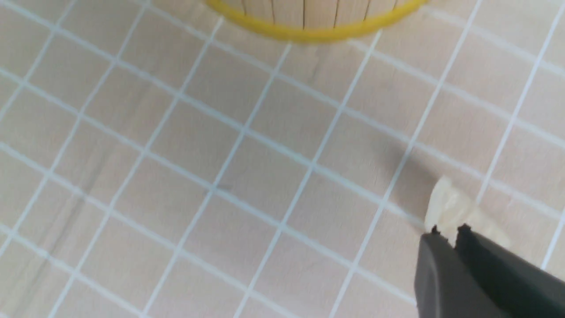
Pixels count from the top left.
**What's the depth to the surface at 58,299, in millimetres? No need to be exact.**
242mm

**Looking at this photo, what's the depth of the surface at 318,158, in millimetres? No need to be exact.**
254mm

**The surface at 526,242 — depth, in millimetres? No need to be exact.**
240mm

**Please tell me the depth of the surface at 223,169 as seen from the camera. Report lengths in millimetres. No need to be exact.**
255mm

